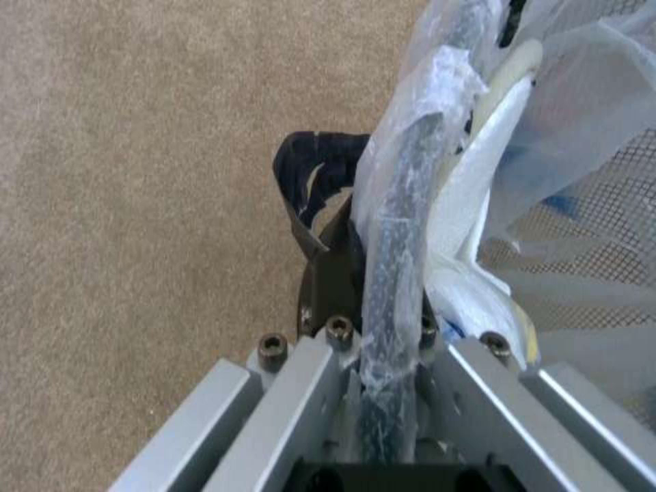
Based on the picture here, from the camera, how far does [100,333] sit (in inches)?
12.84

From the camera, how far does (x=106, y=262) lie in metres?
0.34

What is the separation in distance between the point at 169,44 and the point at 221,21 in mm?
72

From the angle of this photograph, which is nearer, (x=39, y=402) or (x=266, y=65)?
(x=39, y=402)

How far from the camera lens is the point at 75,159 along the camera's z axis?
36.6cm

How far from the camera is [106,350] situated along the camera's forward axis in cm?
32.3

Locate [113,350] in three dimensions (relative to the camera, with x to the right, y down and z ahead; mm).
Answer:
(-211, 75, 324)

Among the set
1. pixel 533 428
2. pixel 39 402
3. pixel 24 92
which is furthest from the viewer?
pixel 24 92

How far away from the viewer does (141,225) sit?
360mm

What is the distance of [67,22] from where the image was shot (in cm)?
41.0

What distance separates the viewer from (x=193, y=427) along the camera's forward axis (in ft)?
0.23

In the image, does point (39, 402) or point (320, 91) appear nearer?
point (39, 402)

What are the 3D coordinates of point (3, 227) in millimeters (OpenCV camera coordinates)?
(-332, -16, 336)

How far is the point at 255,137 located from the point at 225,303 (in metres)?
0.16

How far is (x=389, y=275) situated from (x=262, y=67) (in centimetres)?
40.6

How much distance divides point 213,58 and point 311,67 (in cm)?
12.9

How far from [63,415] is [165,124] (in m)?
0.25

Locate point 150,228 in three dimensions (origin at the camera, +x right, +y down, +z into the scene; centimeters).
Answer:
(-19.3, -1.7, 36.0)

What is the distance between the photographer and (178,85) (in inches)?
16.18

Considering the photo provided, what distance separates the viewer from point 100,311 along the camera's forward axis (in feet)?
1.09

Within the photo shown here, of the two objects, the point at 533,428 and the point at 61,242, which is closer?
the point at 533,428

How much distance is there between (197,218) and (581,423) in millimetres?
367

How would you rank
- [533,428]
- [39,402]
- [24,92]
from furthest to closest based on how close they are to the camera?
[24,92] > [39,402] > [533,428]
